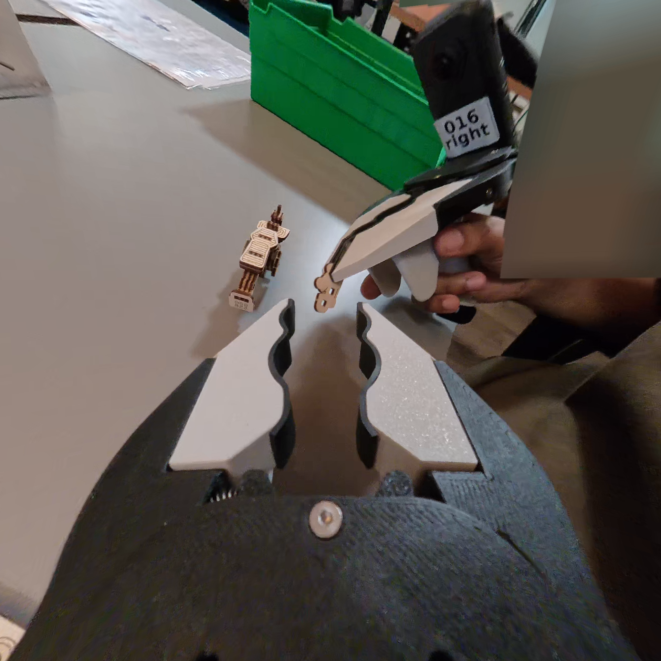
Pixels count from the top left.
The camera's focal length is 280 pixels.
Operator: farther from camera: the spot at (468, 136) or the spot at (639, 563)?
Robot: The spot at (468, 136).
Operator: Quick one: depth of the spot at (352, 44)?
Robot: ~0.457m.
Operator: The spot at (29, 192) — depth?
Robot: ~0.194m.
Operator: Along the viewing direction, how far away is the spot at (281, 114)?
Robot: ~0.391m.
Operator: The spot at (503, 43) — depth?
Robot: ~1.105m.
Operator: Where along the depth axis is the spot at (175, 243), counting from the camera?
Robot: ~0.213m.
